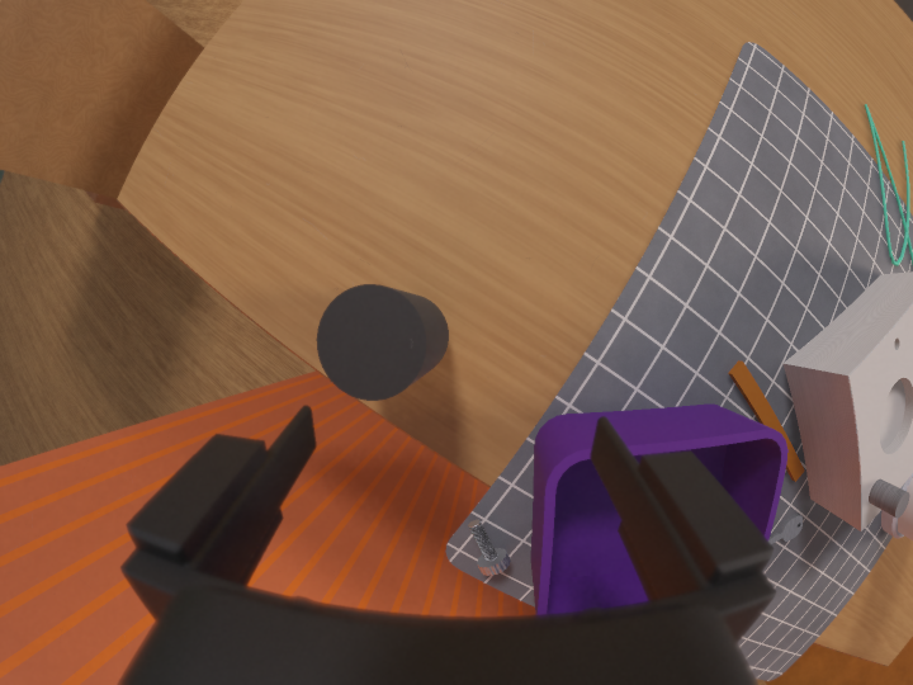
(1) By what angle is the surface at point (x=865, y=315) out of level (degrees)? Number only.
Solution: 90
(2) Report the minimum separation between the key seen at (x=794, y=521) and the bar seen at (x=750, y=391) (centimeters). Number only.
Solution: 3
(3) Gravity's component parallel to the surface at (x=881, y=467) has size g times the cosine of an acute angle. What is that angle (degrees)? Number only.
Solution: 90
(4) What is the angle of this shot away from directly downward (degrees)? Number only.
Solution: 7
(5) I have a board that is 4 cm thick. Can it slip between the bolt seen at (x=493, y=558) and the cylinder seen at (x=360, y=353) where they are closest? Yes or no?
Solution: Yes.
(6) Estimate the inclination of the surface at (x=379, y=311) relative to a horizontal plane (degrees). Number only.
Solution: 0
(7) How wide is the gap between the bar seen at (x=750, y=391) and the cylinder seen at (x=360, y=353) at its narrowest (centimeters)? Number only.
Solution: 17
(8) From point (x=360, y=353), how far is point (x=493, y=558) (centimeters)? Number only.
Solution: 15
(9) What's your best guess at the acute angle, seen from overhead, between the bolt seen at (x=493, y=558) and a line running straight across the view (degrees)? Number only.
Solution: 66
